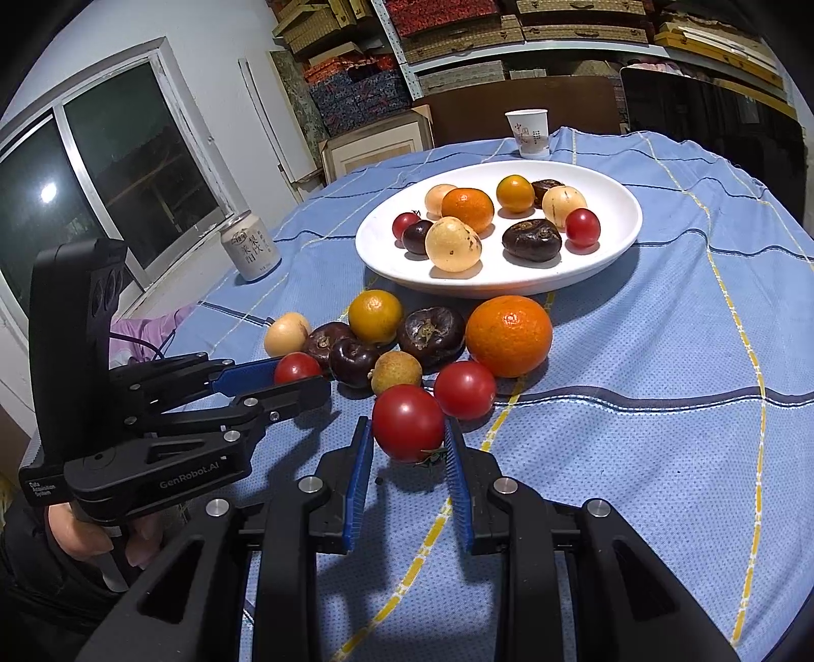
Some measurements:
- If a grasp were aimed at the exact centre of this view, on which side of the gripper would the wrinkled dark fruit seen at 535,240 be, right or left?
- right
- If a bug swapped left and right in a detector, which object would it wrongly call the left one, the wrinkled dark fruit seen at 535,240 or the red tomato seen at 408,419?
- the wrinkled dark fruit
